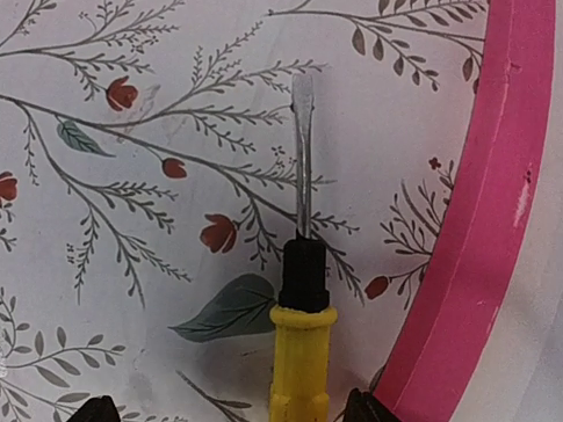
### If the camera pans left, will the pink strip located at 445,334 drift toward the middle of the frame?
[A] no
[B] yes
[A] no

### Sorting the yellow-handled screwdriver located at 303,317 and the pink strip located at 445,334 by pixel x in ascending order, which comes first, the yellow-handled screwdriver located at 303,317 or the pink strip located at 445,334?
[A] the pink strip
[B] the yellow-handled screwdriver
[B] the yellow-handled screwdriver

